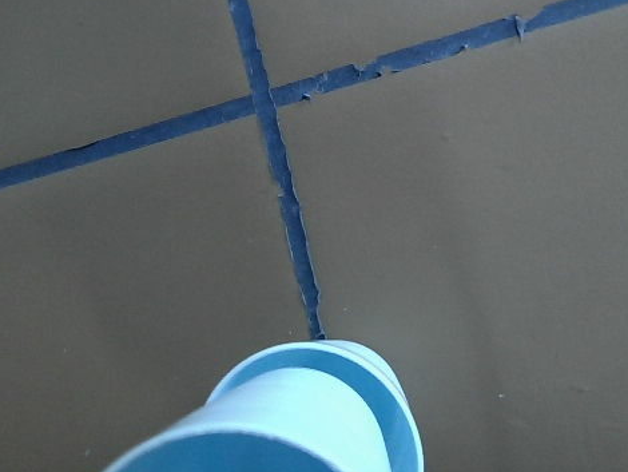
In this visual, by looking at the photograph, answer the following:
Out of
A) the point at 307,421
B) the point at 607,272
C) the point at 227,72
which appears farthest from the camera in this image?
the point at 227,72

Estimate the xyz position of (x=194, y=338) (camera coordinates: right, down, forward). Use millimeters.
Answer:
(-58, 50, 304)

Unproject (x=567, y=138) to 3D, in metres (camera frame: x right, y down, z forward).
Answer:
(0.115, -0.044, 0.274)

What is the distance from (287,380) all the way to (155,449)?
41 millimetres

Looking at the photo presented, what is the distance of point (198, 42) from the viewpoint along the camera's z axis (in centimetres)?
30.8

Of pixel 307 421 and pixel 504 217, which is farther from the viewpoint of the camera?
pixel 504 217

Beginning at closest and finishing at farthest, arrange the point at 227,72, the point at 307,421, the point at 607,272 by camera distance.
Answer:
the point at 307,421 → the point at 607,272 → the point at 227,72

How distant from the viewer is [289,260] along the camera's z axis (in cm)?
29.7

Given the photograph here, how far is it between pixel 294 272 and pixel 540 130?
13.2cm

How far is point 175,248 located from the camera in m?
0.308

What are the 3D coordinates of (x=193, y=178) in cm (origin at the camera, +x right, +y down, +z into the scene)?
(-5.9, -2.8, 30.7)

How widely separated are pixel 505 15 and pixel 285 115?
0.114m

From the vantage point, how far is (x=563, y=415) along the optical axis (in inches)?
10.69

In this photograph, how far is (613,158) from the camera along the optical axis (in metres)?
0.270

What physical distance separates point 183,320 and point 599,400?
194 mm

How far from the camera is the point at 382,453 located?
0.183m

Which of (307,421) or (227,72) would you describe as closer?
(307,421)

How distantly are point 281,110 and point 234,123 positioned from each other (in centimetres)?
2.4

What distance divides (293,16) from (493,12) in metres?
0.096

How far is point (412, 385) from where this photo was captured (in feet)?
0.933

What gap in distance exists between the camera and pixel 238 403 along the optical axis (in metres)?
0.168

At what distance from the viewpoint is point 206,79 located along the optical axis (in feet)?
1.007
